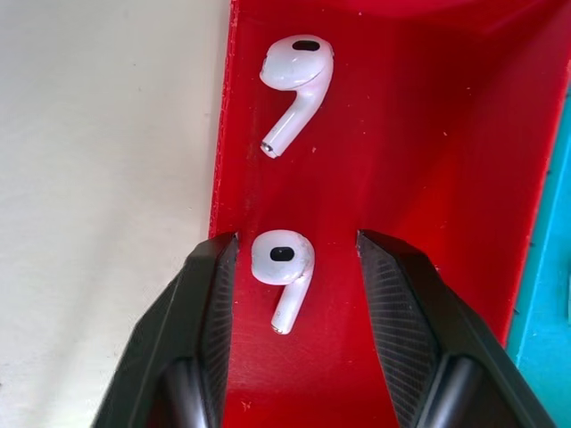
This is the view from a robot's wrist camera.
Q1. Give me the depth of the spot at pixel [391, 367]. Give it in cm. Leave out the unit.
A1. 7

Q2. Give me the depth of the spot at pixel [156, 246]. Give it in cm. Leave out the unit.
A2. 11

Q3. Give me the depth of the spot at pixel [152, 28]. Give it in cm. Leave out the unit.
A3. 10

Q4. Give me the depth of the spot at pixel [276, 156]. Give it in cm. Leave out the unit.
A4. 11

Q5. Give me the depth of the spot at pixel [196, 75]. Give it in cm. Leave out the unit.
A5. 10

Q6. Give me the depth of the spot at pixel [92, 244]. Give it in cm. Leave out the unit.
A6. 11

